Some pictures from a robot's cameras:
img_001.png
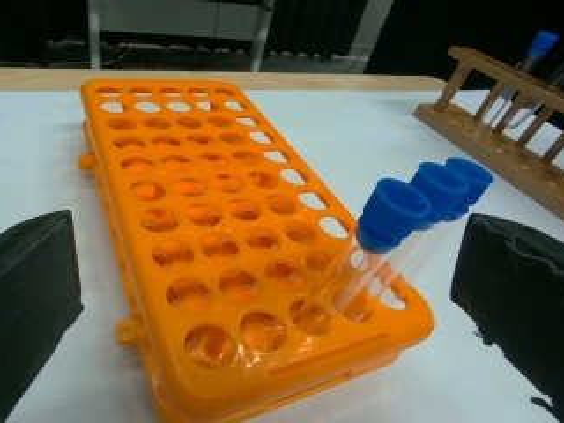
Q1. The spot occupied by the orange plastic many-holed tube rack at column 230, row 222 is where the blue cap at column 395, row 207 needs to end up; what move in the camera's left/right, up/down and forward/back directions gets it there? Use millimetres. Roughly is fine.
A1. 46 mm to the left / 7 mm down / 83 mm forward

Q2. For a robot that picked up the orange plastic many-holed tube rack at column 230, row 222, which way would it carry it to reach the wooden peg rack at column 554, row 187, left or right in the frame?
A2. Right

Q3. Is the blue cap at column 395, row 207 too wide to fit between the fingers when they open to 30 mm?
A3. No

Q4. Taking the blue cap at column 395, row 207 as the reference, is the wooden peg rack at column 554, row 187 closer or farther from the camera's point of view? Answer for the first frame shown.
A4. Farther

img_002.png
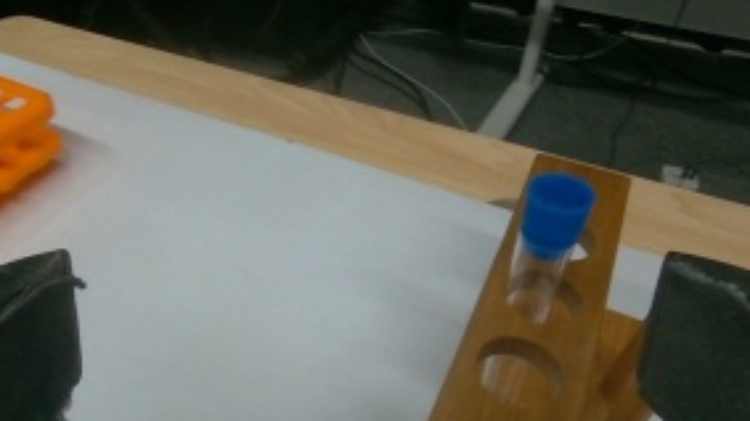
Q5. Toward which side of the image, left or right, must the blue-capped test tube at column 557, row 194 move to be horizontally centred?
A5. Left

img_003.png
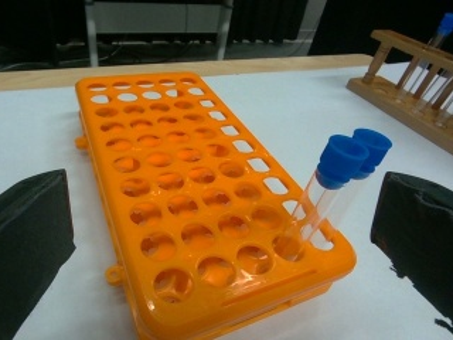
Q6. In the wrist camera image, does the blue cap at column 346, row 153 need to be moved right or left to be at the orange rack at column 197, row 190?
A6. Left

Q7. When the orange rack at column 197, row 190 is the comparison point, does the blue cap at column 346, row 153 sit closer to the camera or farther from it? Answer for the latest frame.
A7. Closer

